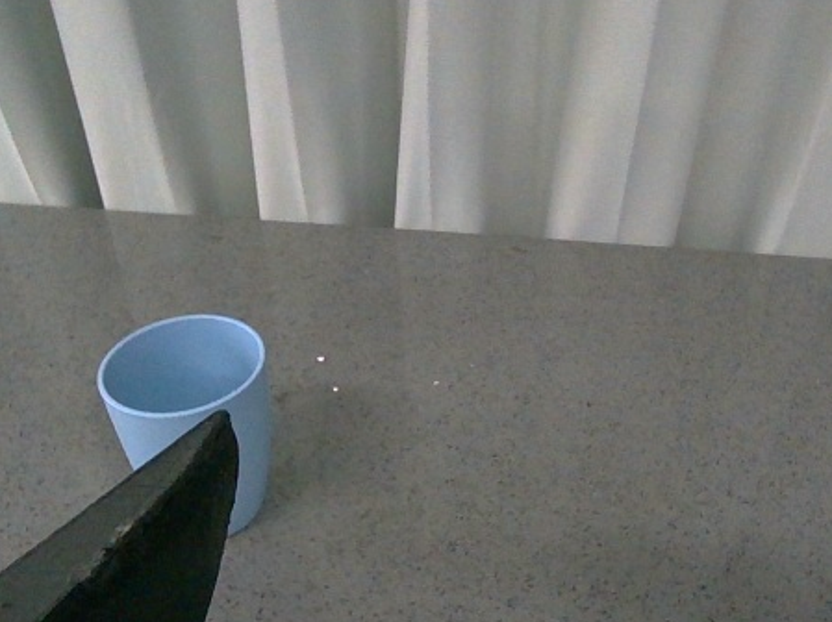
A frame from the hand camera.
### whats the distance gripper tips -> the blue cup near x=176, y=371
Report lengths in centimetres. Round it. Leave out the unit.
34

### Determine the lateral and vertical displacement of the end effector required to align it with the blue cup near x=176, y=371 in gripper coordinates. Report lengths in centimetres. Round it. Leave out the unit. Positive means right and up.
(-17, -17)

